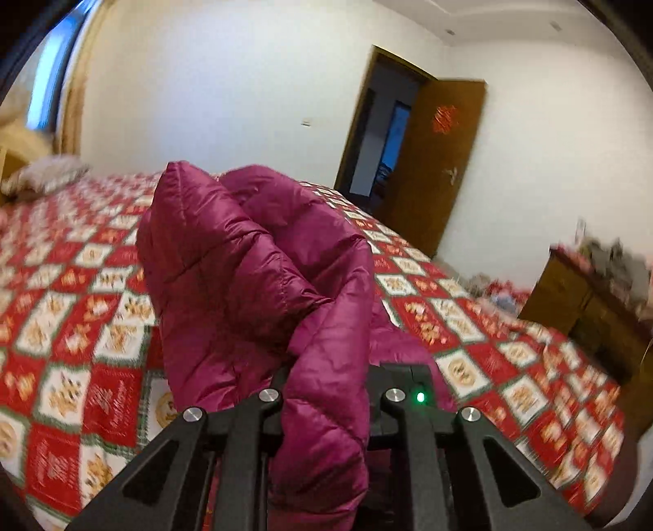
Prompt: Give me the range from the camera to the point at [378, 184].
Response: 399.4 centimetres

Prompt: How far from the camera would you say the point at [417, 476] is?
Response: 4.3 centimetres

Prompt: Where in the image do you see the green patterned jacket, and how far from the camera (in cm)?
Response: I can't see the green patterned jacket here.

